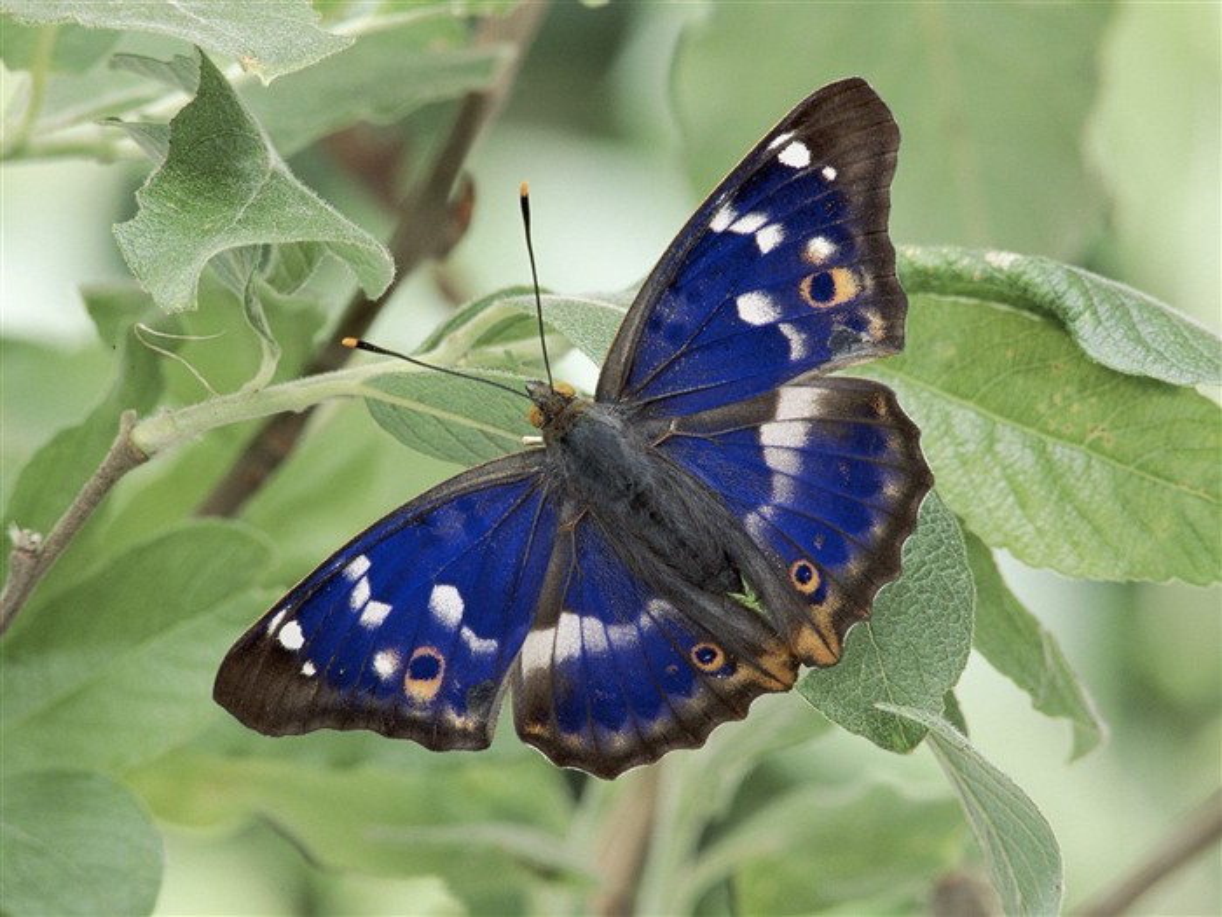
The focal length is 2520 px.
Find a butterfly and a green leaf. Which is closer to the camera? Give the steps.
Butterfly: pixel (648, 498), depth ≈ 20.6 cm
Green leaf: pixel (231, 201), depth ≈ 16.3 cm
Compare the depths: 16.3 < 20.6
Closer to the camera: green leaf
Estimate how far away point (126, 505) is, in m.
0.222
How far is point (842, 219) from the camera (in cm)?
18.1
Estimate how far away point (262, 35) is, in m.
0.156
